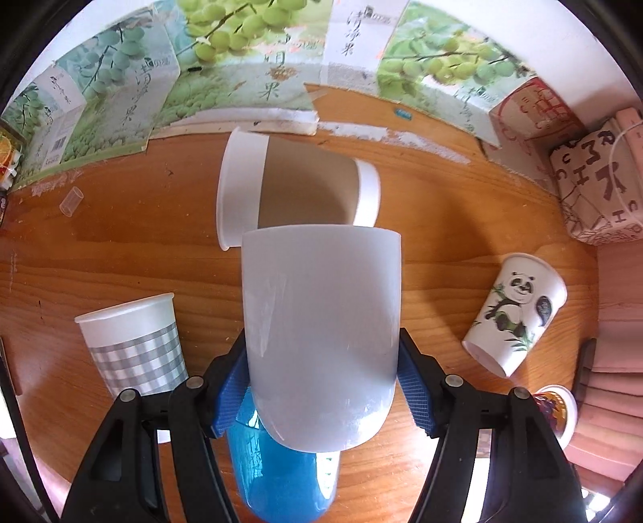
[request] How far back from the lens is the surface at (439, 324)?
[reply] Around 0.180 meters.
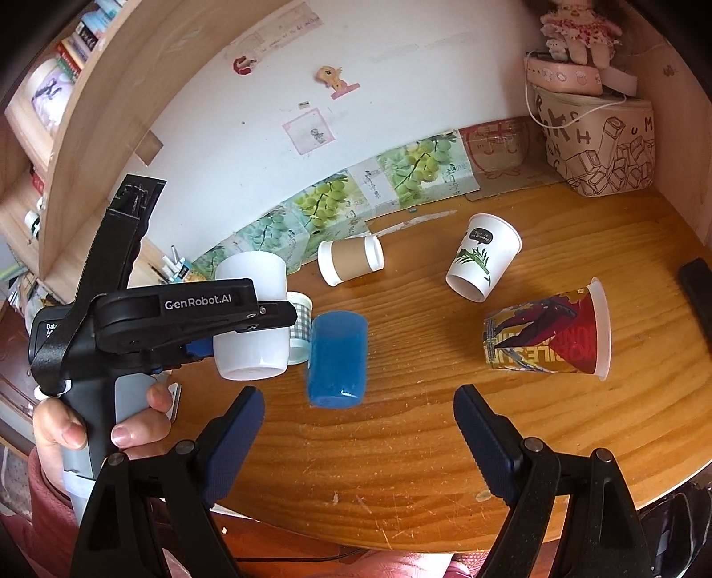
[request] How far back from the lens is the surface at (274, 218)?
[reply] Around 0.549 meters.
